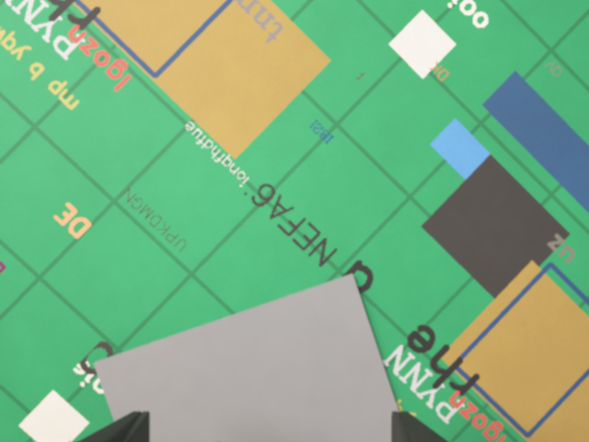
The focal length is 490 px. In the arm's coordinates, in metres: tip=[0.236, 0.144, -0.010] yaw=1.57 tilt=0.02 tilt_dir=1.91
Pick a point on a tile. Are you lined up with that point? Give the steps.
Tile: pixel (262, 381)
Spot straight below the gripper: (275, 400)
Offset right in the image ~ -0.004 m
Offset up in the image ~ 0.006 m
Image right, in the arm's axes = (cos(yaw), sin(yaw)) = (cos(1.57), sin(1.57)) = (0.001, 1.000)
Image up, in the arm's axes = (-sin(yaw), cos(yaw)) = (-1.000, 0.001)
Move = offset right * image right + offset up * image up = -0.004 * (0.001, 1.000) + 0.006 * (-1.000, 0.001) = (-0.006, -0.004) m
Goal = tip + move = (0.236, 0.144) + (-0.006, -0.004) = (0.230, 0.140) m
Distance to move = sqrt((-0.006)**2 + (-0.004)**2) = 0.007 m
Lined up (within 0.02 m)? 0.007 < 0.02, so yes
